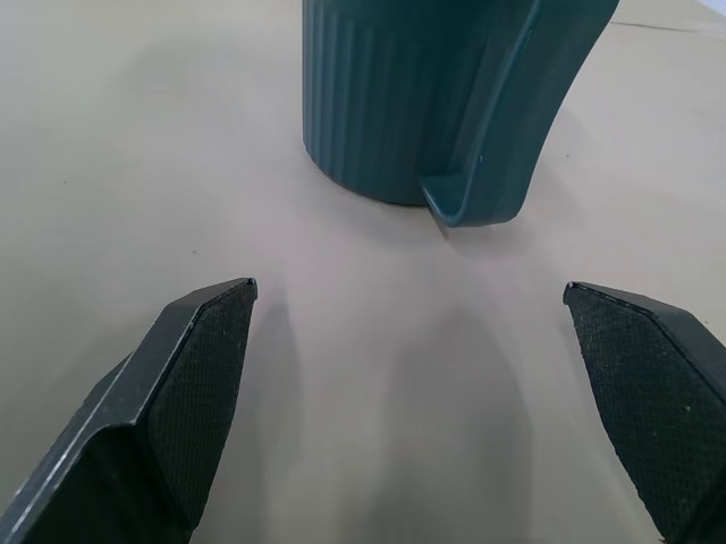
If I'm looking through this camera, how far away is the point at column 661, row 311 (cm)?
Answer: 7.4
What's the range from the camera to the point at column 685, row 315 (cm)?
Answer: 7.2
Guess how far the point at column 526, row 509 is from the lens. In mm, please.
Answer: 90
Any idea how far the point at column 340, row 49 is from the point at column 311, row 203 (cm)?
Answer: 4.7
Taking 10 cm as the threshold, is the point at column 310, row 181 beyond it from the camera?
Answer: Yep
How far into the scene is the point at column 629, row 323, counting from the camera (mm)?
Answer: 79
